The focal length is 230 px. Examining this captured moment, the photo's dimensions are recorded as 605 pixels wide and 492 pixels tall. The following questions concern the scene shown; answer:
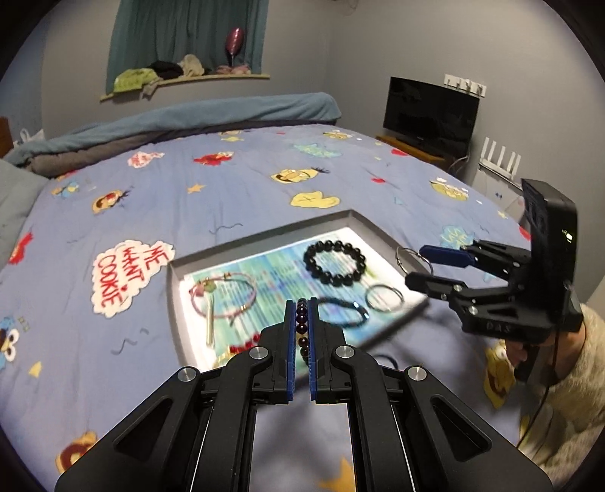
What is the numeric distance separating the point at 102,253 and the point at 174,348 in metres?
0.245

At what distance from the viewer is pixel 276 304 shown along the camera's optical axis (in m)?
0.265

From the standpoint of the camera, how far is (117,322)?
0.208 meters

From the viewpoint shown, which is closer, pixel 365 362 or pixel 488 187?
pixel 365 362

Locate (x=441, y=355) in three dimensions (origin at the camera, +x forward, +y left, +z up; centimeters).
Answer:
(21.1, -15.9, -12.0)

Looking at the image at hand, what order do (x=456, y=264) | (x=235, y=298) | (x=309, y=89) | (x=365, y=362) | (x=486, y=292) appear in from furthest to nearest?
1. (x=309, y=89)
2. (x=235, y=298)
3. (x=456, y=264)
4. (x=486, y=292)
5. (x=365, y=362)

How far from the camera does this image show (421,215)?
0.449 metres

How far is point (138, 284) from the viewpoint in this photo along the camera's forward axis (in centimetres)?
25.9

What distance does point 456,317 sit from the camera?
25.3 centimetres

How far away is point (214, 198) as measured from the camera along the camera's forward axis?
1.483ft

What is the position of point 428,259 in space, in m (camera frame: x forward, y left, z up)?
(0.218, -0.132, -0.009)

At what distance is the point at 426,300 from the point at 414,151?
1354mm

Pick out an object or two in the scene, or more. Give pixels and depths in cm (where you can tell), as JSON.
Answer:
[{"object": "dark bead string", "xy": [301, 322]}, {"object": "TV", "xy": [431, 113], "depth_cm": 118.1}, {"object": "black bead bracelet", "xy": [335, 262]}, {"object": "dark cord bracelet", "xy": [346, 310]}, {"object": "silver wire bangle", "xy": [414, 260]}, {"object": "blue cartoon quilt", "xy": [226, 181], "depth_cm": 51.3}]

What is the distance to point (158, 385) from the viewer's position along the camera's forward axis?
16.9 centimetres

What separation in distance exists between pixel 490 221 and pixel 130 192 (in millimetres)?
940

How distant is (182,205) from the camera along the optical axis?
0.423m

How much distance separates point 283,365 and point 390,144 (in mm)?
1627
